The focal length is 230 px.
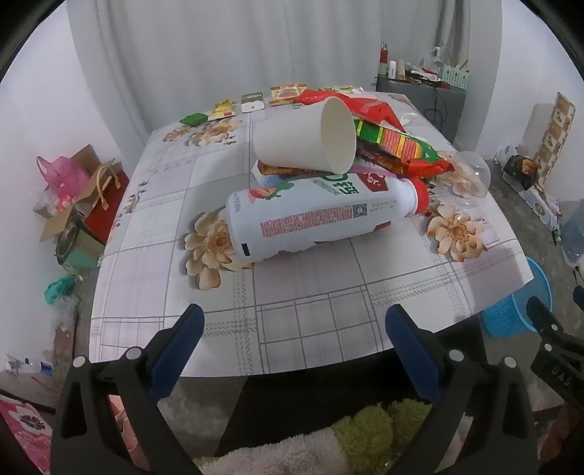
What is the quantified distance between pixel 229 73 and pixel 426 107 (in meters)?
1.032

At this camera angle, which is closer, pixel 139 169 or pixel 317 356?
pixel 317 356

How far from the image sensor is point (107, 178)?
29.88 inches

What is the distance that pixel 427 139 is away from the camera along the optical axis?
1.066ft

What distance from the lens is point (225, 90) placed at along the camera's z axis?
35.54 inches

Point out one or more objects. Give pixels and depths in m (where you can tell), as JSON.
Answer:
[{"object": "red cap", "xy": [419, 195], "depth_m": 0.187}, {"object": "clear plastic dome lid", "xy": [471, 173]}, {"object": "table", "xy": [292, 310], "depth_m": 0.183}, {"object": "white paper cup", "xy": [310, 139], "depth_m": 0.164}, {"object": "blue trash bin", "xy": [511, 310]}]

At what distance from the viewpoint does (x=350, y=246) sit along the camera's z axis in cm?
21.1

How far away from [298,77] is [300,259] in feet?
3.547

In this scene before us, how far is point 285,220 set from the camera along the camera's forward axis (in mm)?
169

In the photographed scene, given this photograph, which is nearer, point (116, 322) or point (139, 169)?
point (116, 322)

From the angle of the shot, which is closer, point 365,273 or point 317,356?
point 317,356

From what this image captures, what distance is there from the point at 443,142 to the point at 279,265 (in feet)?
1.237

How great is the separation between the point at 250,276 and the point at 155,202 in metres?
0.218

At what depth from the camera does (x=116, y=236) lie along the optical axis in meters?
0.269

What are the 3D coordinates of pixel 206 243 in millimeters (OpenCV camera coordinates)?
(-95, -3, 237)

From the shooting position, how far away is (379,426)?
0.122 m

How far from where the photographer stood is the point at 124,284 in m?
0.217

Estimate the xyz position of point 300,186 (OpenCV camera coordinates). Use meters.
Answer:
(0.006, -0.047, 0.176)
